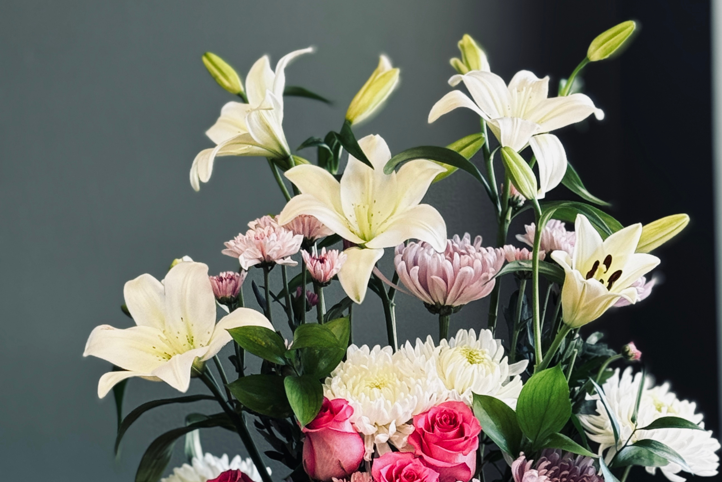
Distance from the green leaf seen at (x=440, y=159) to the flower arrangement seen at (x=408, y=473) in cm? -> About 21.5 cm
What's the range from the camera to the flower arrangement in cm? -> About 106.4 cm
